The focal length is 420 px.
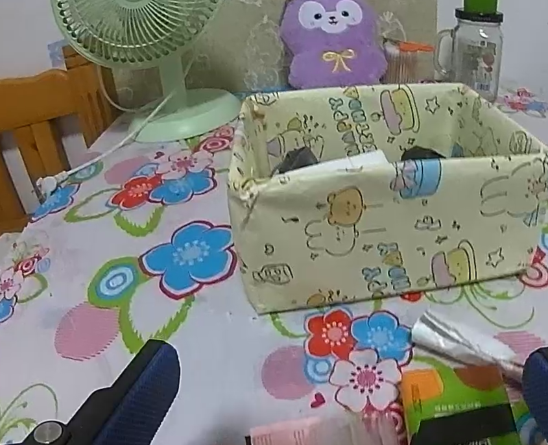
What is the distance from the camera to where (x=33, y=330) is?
0.284 meters

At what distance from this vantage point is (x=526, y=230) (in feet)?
0.781

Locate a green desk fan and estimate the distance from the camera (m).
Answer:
(145, 6), 0.415 m

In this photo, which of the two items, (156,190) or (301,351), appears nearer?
(301,351)

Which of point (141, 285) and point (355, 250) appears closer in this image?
point (355, 250)

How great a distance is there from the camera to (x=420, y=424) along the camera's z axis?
0.167 meters

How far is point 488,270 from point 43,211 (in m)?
0.449

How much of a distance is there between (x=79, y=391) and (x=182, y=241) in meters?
0.157

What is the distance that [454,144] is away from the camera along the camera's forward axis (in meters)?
0.347

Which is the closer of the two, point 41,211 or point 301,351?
point 301,351

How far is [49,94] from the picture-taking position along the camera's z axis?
25.57 inches

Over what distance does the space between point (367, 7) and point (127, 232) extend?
457 mm

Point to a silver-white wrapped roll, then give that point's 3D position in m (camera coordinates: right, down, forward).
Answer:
(464, 342), at (0.101, 0.066, 0.204)

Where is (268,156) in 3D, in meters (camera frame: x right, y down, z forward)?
(-0.005, -0.056, 0.360)

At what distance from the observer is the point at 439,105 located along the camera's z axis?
0.338 metres

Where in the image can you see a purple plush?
(334,33)

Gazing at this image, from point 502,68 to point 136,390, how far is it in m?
0.776

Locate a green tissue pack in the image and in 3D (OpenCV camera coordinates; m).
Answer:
(464, 438), at (0.081, 0.097, 0.155)

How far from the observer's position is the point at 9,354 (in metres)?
0.265

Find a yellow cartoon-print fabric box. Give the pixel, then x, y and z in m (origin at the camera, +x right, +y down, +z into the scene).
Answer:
[392,205], at (0.064, -0.009, 0.223)

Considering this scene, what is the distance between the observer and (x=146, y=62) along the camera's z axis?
0.480 metres

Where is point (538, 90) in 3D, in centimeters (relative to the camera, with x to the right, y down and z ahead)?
(49.3, -25.9, 66.1)
